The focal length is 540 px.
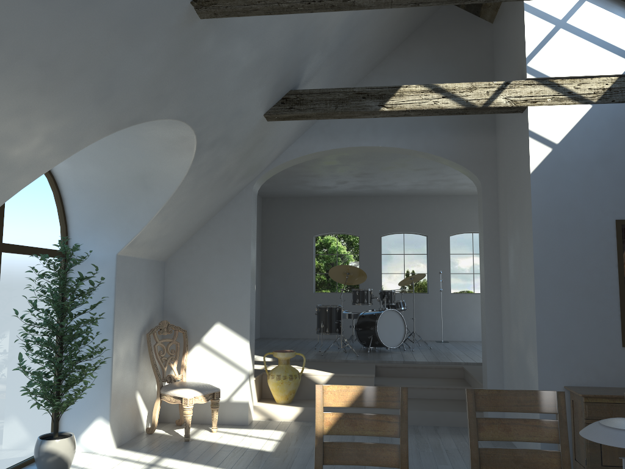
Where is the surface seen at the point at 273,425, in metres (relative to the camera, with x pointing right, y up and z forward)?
(-0.43, -2.11, 5.96)

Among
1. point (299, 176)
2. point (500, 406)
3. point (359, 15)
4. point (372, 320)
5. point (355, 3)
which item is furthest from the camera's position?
point (299, 176)

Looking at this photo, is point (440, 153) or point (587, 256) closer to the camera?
point (587, 256)

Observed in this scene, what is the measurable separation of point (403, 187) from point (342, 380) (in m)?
4.73

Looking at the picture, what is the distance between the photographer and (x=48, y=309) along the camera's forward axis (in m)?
4.43

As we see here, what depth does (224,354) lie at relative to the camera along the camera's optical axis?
20.0 ft

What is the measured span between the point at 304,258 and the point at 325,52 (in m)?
6.77

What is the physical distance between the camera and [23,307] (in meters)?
4.58

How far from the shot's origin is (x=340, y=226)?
11.3m

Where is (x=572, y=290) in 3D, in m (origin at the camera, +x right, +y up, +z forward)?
(2.17, -0.47, 4.51)

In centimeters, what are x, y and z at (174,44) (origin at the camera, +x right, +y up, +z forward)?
(-83, 115, 326)

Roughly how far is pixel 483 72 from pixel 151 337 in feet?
15.4

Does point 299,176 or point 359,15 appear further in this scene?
point 299,176

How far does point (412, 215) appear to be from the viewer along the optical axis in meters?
11.1

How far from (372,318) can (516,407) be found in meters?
6.10

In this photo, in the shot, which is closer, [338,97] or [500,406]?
[500,406]

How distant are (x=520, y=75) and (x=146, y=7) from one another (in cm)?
348

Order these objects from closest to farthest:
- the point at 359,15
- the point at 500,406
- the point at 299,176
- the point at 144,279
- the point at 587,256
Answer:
the point at 500,406, the point at 587,256, the point at 359,15, the point at 144,279, the point at 299,176

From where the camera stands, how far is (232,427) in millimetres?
5898

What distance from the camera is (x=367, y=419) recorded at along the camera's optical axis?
271 cm

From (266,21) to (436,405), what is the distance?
4673mm

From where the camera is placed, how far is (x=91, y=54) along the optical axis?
111 inches

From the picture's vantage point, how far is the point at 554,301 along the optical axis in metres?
4.52
